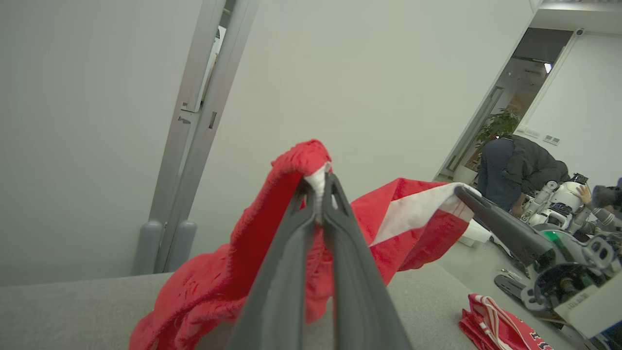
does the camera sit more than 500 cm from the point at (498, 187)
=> No
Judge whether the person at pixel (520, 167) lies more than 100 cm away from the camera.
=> Yes
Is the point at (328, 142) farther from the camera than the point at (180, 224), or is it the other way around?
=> The point at (328, 142)
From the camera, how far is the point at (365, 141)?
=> 72.1 cm
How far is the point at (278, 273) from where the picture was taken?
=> 6.0 cm
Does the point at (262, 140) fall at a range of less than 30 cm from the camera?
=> No
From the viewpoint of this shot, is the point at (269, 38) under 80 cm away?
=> Yes
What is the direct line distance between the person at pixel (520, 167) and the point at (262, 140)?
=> 272.3 cm
